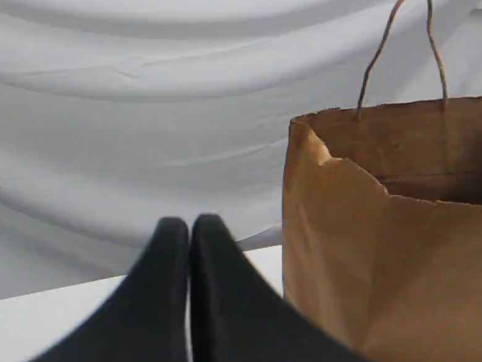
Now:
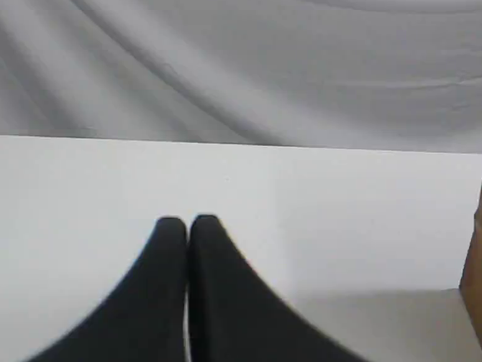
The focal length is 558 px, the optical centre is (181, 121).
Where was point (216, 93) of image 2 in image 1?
[50, 200]
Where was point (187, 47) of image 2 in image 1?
[10, 161]
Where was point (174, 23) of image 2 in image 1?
out of view
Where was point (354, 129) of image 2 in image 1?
[191, 205]
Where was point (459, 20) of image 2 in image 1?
[259, 94]
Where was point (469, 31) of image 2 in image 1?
[269, 102]
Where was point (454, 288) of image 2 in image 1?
out of view
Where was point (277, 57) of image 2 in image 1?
[104, 154]
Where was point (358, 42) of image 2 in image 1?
[176, 128]
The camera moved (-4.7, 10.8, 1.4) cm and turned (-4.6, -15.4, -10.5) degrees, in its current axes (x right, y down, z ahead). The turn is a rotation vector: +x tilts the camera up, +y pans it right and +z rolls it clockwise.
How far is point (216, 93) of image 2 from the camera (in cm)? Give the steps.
Same point in image 1: (50, 200)
Lens distortion: small
Without the rotation = (50, 200) rotated by (4.6, 15.4, 10.5) degrees = (194, 142)
Shift in y = 142 - 93 = 49 px
Pixels from centre = 142 - 121 = 21 px
Depth = (focal length × move down - pixels from centre × move ahead) / shift = (558 × 10.8 - 21 × 1.4) / 49 = (6026.4 - 29.4) / 49 = 5997 / 49 = 122.4 cm
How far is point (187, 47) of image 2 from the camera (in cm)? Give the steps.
Same point in image 1: (10, 161)
Lens distortion: small
Without the rotation = (10, 161) rotated by (4.6, 15.4, 10.5) degrees = (164, 98)
Shift in y = 98 - 47 = 51 px
Pixels from centre = 98 - 121 = -23 px
Depth = (focal length × move down - pixels from centre × move ahead) / shift = (558 × 10.8 - (-23) × 1.4) / 51 = (6026.4 - (-32.2)) / 51 = 6058.6 / 51 = 118.8 cm
